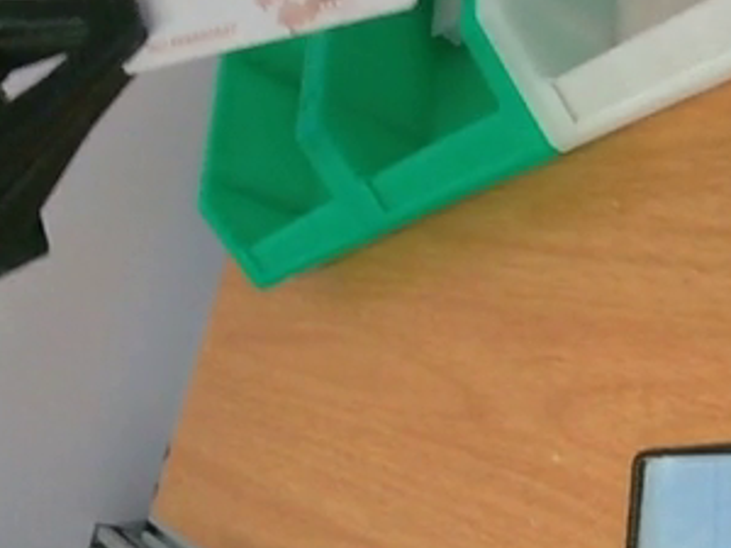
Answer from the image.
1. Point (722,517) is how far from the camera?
Point (722,517) sits about 12.8 in away.
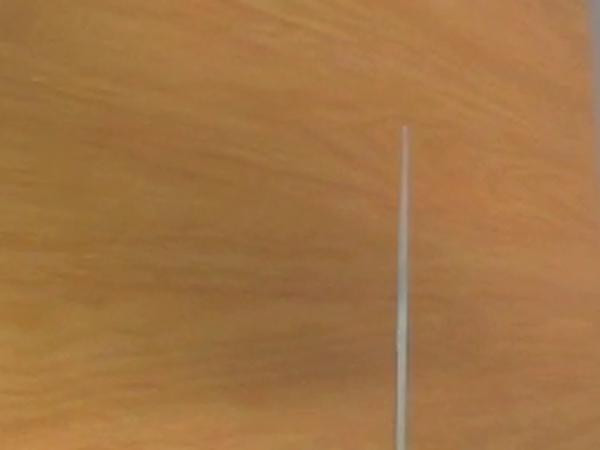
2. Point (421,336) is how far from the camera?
Point (421,336) sits about 20.3 in away.
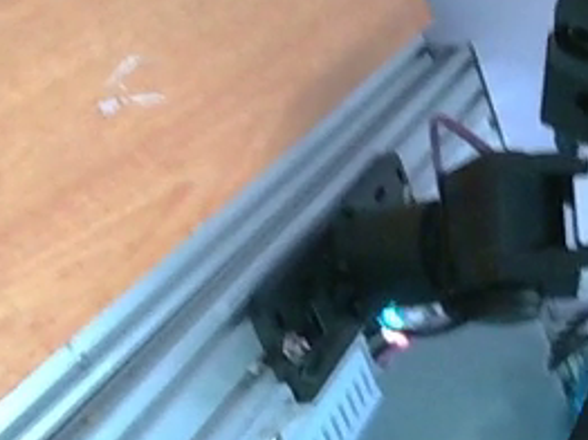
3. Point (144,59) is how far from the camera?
Point (144,59) sits about 16.7 in away.
